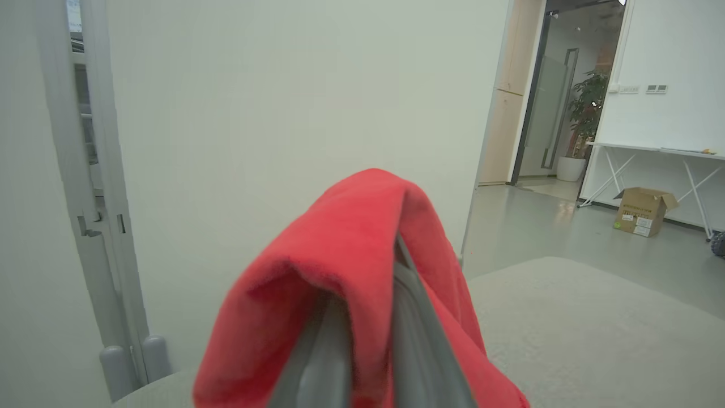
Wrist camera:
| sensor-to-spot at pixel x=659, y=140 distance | 7.6 feet |
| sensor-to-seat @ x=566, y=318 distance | 1.7 feet |
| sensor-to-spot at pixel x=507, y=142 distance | 12.2 feet |
